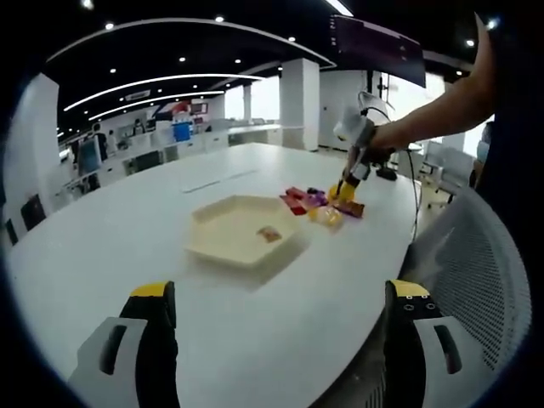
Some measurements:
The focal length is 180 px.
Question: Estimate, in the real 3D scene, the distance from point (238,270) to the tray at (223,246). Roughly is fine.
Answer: Roughly 6 centimetres in a straight line.

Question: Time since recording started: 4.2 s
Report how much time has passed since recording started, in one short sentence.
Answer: 4.2 seconds have passed since recording started.

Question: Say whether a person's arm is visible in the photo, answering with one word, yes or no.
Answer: Yes

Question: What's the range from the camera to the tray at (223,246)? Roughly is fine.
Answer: The tray at (223,246) sits about 29 centimetres away.

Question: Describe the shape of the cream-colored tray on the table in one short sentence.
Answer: The tray is hexagonal.

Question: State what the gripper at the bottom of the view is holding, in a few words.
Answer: Nothing, it's empty.

